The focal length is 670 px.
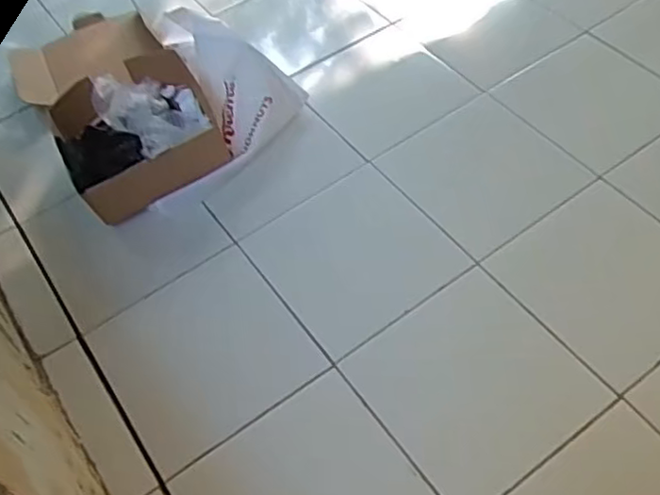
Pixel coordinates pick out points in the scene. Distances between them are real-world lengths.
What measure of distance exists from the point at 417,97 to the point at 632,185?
0.464 meters

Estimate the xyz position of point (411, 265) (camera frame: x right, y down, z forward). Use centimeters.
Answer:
(16.2, 3.6, 133.2)

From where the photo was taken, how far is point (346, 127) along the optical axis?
53.06 inches

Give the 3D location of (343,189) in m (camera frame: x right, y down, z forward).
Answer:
(0.027, -0.114, 1.304)

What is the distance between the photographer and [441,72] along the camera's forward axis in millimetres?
1446

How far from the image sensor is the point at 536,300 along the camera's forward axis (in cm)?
113.2

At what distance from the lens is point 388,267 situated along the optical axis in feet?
4.333

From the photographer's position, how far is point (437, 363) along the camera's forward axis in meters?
1.027

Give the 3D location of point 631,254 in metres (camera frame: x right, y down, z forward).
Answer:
(0.529, 0.012, 1.177)

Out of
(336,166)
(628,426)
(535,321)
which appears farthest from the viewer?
(336,166)

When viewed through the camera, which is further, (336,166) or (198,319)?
(336,166)

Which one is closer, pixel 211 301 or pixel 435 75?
pixel 211 301

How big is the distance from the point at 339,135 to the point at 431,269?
32.2 cm

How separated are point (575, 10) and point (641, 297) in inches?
32.97

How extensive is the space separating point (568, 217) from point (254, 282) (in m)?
0.569

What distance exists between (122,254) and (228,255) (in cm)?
18.9

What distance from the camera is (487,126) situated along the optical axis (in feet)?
4.535

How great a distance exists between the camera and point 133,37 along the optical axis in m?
1.437

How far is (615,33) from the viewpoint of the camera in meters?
1.637

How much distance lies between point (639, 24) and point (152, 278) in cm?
131.5

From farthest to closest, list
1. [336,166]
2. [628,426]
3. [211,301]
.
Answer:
[336,166], [211,301], [628,426]

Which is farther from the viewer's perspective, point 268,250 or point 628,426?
point 268,250

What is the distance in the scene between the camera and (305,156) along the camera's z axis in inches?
51.69
